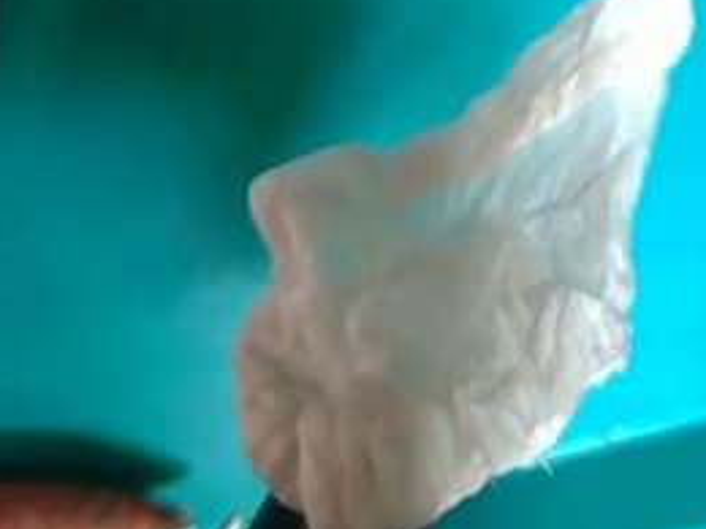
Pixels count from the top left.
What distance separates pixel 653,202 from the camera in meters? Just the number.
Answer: 0.139
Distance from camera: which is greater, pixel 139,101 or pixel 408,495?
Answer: pixel 139,101
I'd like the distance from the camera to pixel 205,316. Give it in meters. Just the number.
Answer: 0.140
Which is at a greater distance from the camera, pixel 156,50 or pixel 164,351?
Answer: pixel 164,351
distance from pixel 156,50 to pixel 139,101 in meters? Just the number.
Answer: 0.008
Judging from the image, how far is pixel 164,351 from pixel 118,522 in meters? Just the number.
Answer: 0.030
